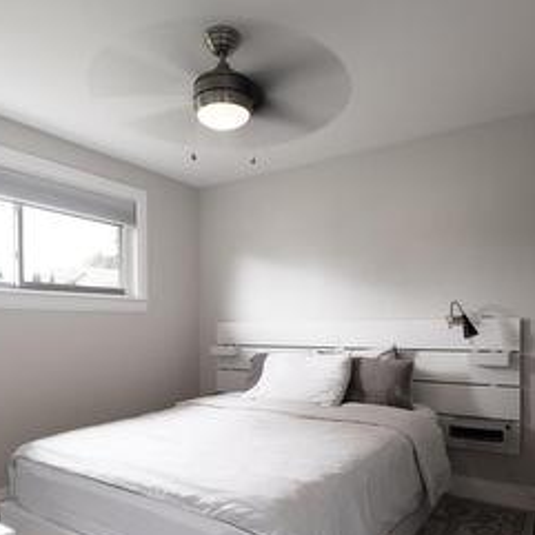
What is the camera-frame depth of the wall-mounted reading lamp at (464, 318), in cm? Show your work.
Edge pixels: (450, 302), (477, 336)
Actual size across the view ≈ 26.9 cm
Apparent size = √((477 − 450)² + (336 − 302)²) = 43 px
Focal length ≈ 450 px
Depth = focal length × actual size / apparent size = 450 × 26.9 / 43 = 281.5 cm
